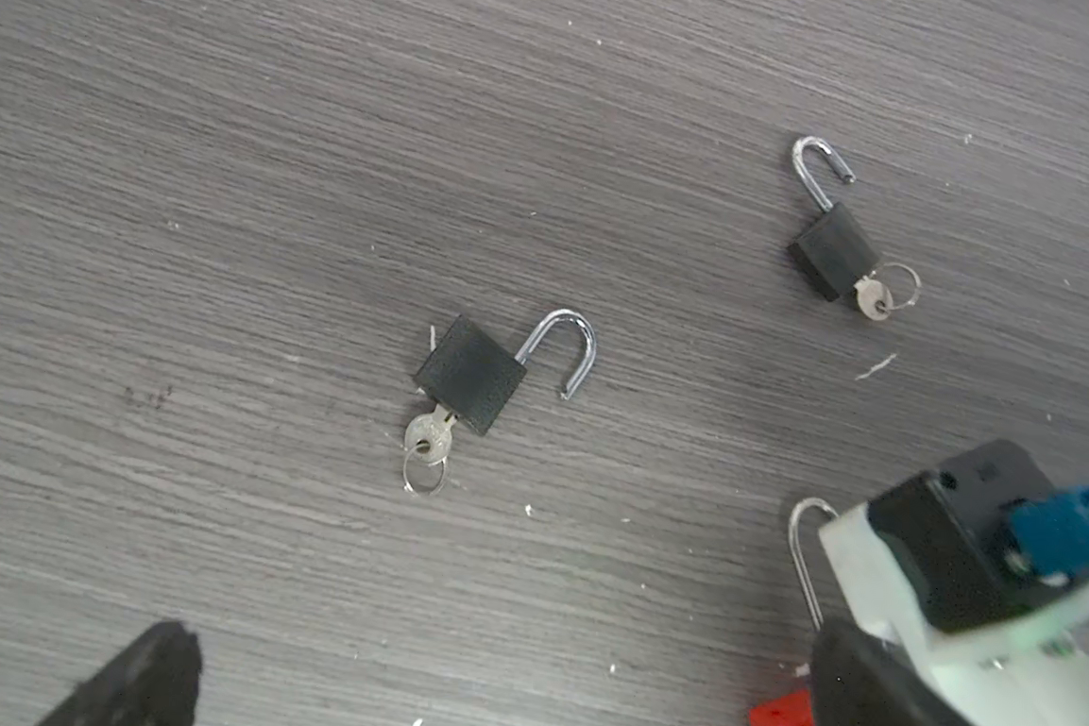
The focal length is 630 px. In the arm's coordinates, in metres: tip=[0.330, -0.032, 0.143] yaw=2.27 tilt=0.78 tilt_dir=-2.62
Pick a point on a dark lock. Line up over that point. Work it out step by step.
Dark lock: pixel (833, 252)
Spot straight below the gripper: (424, 576)
Gap right in the picture ≈ 0.165 m
Gap up in the picture ≈ 0.116 m
Picture right, in the arm's axes = (cos(yaw), sin(yaw)) = (cos(2.27), sin(2.27)) = (-0.644, 0.765)
Picture up, in the arm's axes = (-sin(yaw), cos(yaw)) = (-0.765, -0.644)
Move = gap right · picture right + gap up · picture up = 0.165 · (-0.644, 0.765) + 0.116 · (-0.765, -0.644) = (-0.195, 0.052) m
New position = tip + move = (0.330, -0.032) + (-0.195, 0.052) = (0.135, 0.020) m
Distance to move = √((-0.195)² + 0.052²) = 0.202 m
Already lined up (within 0.02 m)? 0.202 ≥ 0.02, so no
